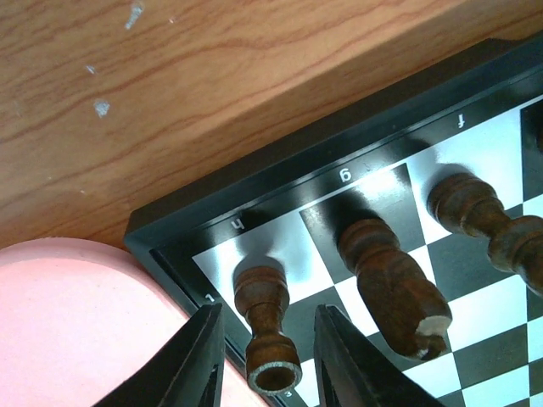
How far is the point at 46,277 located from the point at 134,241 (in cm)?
4.2

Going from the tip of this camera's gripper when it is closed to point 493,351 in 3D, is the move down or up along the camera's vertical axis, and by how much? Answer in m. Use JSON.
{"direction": "down", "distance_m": 0.028}

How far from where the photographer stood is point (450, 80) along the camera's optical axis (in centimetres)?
8.0

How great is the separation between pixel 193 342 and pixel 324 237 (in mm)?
47

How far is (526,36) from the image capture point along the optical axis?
0.09 meters

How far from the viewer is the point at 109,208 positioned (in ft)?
0.33

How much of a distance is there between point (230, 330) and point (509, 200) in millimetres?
97

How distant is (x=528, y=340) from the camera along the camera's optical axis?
0.453 ft

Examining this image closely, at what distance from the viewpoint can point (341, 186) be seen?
0.09m

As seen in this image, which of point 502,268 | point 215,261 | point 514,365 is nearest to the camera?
point 502,268

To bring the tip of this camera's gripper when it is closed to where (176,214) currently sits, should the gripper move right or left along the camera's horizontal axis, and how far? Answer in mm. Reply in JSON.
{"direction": "left", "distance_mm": 25}

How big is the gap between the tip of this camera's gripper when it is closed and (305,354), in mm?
37

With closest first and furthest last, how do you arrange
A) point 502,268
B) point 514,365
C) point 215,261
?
point 502,268 < point 215,261 < point 514,365

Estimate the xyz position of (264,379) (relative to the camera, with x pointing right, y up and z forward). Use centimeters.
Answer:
(-0.1, -4.2, 7.9)

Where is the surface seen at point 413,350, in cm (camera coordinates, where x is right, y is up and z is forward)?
(3.0, -3.0, 6.8)

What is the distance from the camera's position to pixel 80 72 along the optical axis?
3.20 inches

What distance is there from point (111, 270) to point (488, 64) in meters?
0.12

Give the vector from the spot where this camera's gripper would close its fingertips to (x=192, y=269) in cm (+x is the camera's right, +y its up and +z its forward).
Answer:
(-2.3, 1.6, 0.1)

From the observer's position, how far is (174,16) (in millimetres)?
78

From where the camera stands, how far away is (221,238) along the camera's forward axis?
92mm

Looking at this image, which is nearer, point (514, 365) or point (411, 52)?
point (411, 52)

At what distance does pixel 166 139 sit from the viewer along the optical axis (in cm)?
9.3

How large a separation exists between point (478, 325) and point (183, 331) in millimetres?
116

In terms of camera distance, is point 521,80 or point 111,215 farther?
point 111,215

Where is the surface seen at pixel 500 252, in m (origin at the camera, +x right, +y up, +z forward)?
(0.052, -0.011, 0.073)

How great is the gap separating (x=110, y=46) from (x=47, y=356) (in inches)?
4.50
